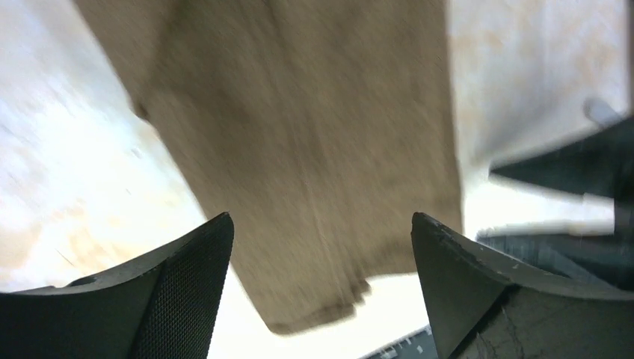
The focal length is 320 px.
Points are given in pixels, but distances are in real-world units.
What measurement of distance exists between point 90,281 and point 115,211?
119 millimetres

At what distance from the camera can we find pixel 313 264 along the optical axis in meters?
0.233

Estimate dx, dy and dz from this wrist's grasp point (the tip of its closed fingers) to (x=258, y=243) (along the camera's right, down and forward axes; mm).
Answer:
(-41, 22, 59)

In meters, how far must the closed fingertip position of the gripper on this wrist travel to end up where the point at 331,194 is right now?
0.066

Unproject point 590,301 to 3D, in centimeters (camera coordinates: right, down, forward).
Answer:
(4.2, 1.9, 5.0)

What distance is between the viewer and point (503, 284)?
73 millimetres

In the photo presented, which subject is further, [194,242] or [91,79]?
[91,79]

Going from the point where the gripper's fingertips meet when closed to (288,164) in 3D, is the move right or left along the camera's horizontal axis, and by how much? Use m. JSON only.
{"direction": "left", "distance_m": 0.020}

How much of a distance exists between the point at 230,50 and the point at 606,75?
27.2 cm

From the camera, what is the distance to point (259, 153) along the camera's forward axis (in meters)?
0.186

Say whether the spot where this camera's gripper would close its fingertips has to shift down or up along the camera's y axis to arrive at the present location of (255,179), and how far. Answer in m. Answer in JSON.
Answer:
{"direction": "up", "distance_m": 0.019}

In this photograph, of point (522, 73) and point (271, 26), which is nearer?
point (271, 26)

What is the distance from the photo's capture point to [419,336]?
323mm

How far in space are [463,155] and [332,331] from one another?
182mm

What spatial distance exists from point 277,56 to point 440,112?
0.112 m

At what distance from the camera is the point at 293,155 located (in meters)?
0.194

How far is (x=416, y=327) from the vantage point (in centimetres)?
31.6

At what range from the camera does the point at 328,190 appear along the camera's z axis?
0.212 m

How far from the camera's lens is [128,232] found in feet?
0.605

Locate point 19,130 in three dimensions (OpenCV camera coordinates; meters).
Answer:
(-0.139, -0.023, 0.147)

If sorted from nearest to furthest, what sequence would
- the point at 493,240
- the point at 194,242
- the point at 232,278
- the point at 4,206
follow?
the point at 194,242 → the point at 4,206 → the point at 493,240 → the point at 232,278

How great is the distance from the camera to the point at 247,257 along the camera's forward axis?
0.686 ft

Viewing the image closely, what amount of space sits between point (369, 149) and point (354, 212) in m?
0.046

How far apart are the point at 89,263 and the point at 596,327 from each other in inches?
8.90

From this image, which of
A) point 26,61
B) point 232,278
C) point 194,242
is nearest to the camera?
point 194,242

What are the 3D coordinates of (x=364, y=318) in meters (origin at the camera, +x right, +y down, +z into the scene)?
(0.037, 0.123, 0.285)

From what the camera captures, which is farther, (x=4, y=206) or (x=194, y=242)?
(x=4, y=206)
